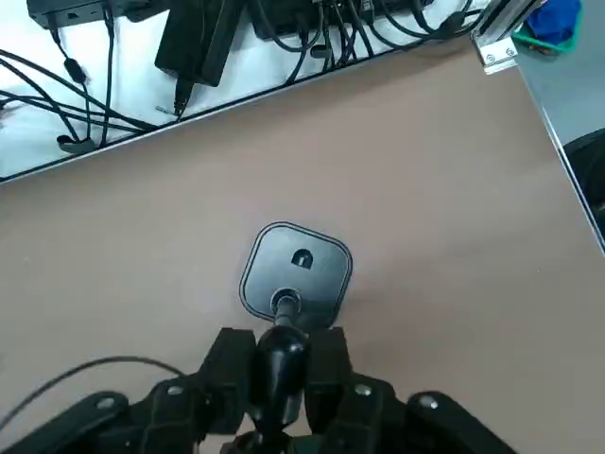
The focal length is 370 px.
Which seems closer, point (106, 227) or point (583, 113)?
point (106, 227)

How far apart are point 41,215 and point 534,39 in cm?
164.3

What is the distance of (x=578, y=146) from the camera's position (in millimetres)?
883

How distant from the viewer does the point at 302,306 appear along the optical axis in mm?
444

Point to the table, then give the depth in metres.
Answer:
(425, 235), 0.478 metres

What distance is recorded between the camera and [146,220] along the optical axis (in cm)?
46.6

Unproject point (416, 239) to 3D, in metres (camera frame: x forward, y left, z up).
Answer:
(0.477, -0.145, -0.012)

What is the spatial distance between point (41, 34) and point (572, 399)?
849 mm

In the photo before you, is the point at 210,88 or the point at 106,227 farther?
the point at 210,88

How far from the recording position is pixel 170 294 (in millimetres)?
456

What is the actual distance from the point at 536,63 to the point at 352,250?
1413mm

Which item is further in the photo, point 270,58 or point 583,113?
point 583,113

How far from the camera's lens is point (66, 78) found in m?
0.486

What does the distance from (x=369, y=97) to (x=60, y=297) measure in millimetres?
475

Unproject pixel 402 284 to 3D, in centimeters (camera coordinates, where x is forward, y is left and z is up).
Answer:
(46.9, -12.4, -6.8)

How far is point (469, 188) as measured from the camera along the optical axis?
0.488 m

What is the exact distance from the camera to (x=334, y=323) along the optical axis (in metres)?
0.460

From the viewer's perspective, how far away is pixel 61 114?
427 millimetres
